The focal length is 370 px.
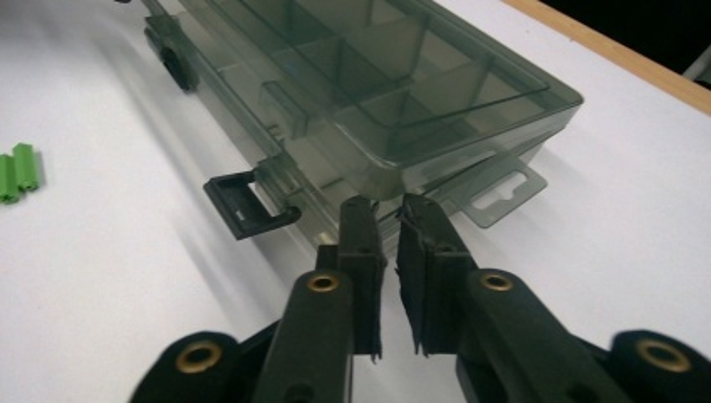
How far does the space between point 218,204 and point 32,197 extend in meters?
0.091

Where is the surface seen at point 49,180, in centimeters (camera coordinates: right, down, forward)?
(-13.2, -0.9, 15.6)

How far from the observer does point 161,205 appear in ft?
0.511

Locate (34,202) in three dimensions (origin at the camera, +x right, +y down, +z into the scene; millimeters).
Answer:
(-132, 0, 149)

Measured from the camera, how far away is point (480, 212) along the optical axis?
0.387 feet

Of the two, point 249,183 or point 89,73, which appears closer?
point 249,183

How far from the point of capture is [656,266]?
0.172 metres

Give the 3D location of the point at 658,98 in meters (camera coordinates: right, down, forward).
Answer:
(0.225, -0.076, 0.268)

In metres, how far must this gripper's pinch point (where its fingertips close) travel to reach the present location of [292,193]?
0.030

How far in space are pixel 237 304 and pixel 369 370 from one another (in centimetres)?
5.3

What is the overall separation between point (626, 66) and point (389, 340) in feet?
1.185

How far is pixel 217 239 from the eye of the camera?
5.89 inches

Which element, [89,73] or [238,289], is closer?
[238,289]

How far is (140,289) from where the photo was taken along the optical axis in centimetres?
13.3

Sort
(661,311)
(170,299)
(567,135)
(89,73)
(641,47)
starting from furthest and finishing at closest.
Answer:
(641,47)
(567,135)
(89,73)
(661,311)
(170,299)

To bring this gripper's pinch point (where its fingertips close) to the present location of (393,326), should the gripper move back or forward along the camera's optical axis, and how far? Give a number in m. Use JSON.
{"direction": "forward", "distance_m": 0.025}

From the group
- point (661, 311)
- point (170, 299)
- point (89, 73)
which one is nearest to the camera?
point (170, 299)

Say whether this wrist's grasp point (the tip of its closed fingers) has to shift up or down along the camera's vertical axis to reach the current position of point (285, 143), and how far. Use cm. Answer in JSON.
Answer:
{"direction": "up", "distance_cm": 2.4}

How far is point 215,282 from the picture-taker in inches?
5.43

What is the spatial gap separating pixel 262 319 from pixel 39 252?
0.088 m

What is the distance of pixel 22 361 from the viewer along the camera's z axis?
0.374 ft

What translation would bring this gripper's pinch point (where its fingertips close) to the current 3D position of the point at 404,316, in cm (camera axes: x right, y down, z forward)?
(1.0, 3.7, 2.7)

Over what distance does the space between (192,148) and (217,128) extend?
0.018 metres

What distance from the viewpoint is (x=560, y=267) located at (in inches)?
6.45

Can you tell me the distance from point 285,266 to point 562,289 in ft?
0.389

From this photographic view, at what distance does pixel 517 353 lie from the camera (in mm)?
52

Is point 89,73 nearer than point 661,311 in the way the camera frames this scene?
No
